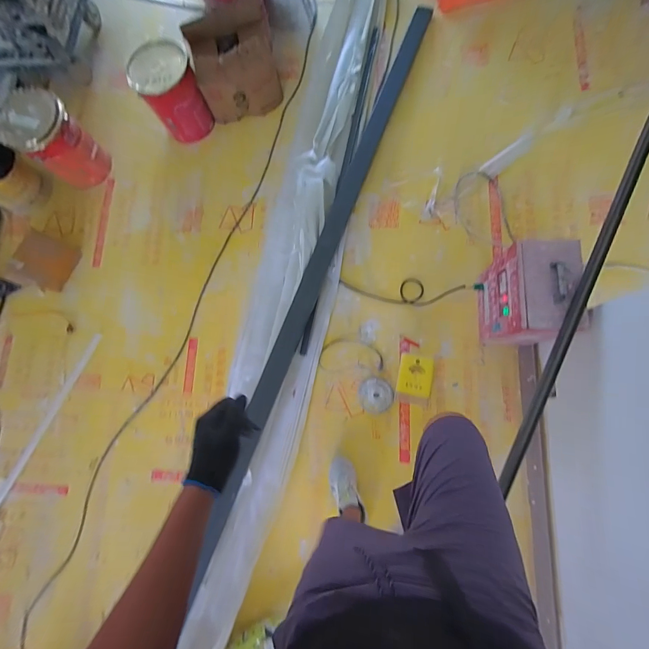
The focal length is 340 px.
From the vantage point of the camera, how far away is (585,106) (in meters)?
1.47

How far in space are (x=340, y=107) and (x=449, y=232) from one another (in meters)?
0.79

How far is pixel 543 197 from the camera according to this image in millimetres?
1536

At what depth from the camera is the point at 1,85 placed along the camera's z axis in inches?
62.70

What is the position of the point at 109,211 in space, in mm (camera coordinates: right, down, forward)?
(-1090, -576, 1702)

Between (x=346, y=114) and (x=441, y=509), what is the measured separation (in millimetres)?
1661

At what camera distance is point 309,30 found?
1689mm

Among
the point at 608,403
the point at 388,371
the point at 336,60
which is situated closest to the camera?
the point at 608,403

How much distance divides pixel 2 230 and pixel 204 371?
128.1 centimetres

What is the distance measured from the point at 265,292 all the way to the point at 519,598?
1.31m

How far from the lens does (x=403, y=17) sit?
5.423 feet

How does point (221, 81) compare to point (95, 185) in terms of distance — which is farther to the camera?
point (95, 185)

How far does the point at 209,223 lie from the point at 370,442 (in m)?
1.26

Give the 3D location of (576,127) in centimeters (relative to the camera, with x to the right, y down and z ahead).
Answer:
(110.8, -86.5, 147.6)

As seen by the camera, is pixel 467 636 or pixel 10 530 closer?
pixel 467 636

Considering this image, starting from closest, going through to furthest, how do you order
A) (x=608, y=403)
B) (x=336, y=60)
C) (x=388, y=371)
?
(x=608, y=403), (x=388, y=371), (x=336, y=60)

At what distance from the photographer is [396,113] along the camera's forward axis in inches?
62.16

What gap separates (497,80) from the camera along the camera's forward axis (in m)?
1.50

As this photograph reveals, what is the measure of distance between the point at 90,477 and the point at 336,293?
53.69 inches

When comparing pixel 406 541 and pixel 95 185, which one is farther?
pixel 95 185

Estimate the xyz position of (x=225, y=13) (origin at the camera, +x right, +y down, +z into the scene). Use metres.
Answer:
(-0.422, -1.322, 1.427)

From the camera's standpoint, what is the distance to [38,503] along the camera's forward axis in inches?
58.45

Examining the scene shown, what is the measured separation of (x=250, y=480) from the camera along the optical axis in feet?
4.43
